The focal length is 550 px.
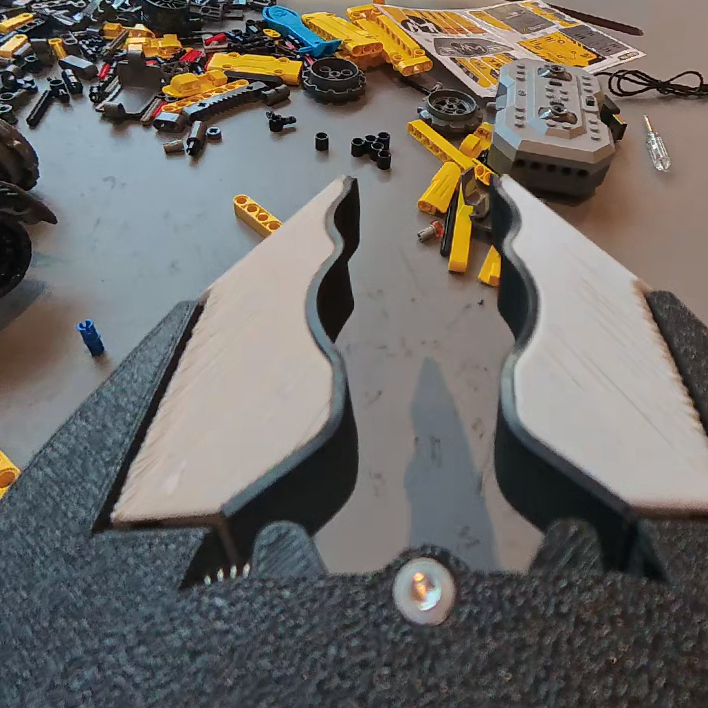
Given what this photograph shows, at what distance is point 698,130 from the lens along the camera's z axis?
32.3 centimetres

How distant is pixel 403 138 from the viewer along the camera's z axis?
30.7 centimetres

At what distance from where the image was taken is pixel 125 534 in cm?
7.0

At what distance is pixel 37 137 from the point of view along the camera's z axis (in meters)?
0.296

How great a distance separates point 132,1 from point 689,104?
0.406m

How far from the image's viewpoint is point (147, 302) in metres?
0.236

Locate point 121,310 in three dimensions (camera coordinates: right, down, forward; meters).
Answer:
(-0.090, -0.022, 0.234)

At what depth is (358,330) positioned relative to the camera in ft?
0.751

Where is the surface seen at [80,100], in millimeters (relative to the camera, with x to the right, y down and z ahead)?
(-156, -150, 318)

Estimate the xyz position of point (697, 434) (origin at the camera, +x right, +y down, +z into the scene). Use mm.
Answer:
(45, 10, 70)

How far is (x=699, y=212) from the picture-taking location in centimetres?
27.5

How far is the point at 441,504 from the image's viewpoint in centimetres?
19.1

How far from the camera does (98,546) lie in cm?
6.8
